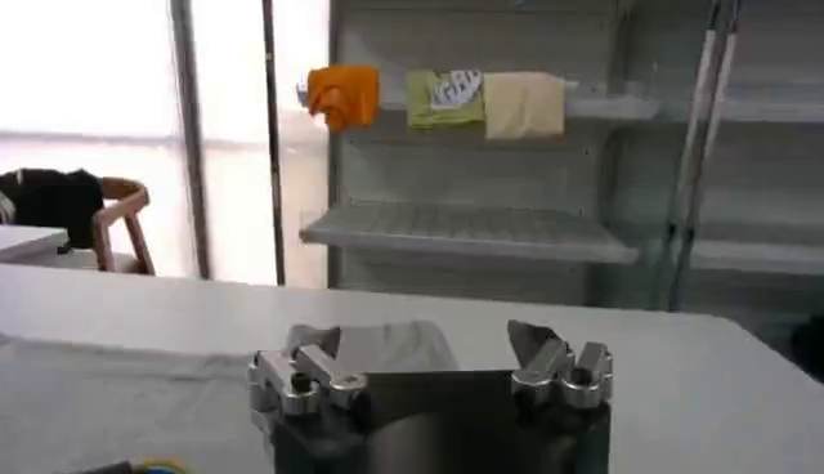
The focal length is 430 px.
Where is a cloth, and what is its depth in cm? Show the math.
Position in the image: (344, 88)
Endpoints: (308, 98), (377, 98)
Apparent span = 377 - 308 = 69 px
Physical span ~ 18.0 cm
Distance from the camera = focal length * physical span / apparent span = 430 * 18.0 / 69 = 112.2 cm
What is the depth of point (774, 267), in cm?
105.8
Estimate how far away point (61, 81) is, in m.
1.819
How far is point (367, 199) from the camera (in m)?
1.505
